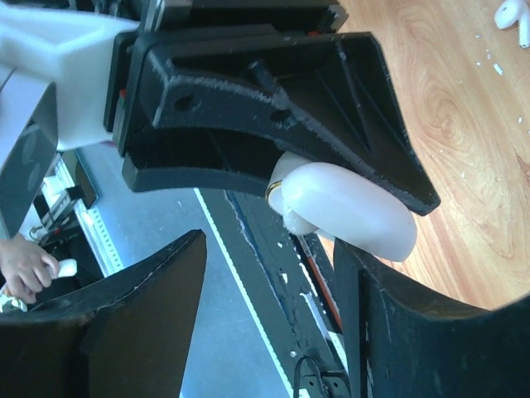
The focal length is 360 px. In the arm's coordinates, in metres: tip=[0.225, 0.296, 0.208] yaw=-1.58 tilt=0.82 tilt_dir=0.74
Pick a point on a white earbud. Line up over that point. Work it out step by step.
White earbud: pixel (506, 20)
Going straight down, the gripper lands at: (415, 160)
Error right in the picture ≈ 0.052 m
Error up in the picture ≈ 0.100 m
Picture right, in the arm's axes = (cos(yaw), sin(yaw)) = (cos(-1.58), sin(-1.58)) = (-0.009, -1.000)
Picture up, in the arm's axes = (-sin(yaw), cos(yaw)) = (1.000, -0.009)
Move = error right * picture right + error up * picture up = 0.052 * (-0.009, -1.000) + 0.100 * (1.000, -0.009) = (0.100, -0.053) m
New position = tip + move = (0.225, 0.296) + (0.100, -0.053) = (0.325, 0.243) m
Length of the move = sqrt(0.100^2 + (-0.053)^2) = 0.113 m
Already lined up (within 0.02 m)? 0.113 >= 0.02, so no
